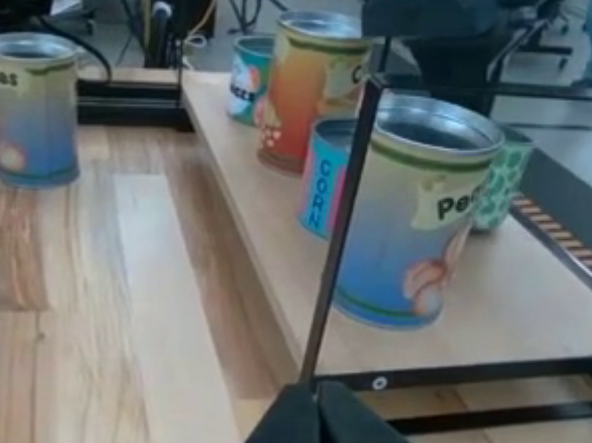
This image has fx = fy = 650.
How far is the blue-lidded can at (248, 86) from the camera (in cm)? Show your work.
Physical span ~ 7.3 cm
Opposite edges: (243, 122), (256, 35)
Apparent span = sqrt((256 - 243)**2 + (122 - 35)**2) = 88 px
Distance = focal length * physical span / apparent span = 650 * 7.3 / 88 = 53.9 cm
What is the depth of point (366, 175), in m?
0.30
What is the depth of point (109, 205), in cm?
50.0
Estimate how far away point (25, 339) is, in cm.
36.4
